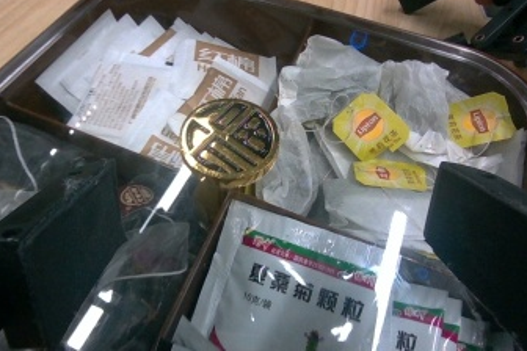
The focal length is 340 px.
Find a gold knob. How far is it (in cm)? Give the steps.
Position in the image: (231, 141)
Edges: (189, 115), (272, 166)
Size in pixels = √((272 - 189)² + (166 - 115)²) = 97 px
Real size ≈ 3.3 cm
Distance = focal length × real size / size in pixels = 340 × 3.3 / 97 = 11.6 cm
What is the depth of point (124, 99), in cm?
19.3
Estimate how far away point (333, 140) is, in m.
0.177
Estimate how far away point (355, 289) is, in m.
0.122
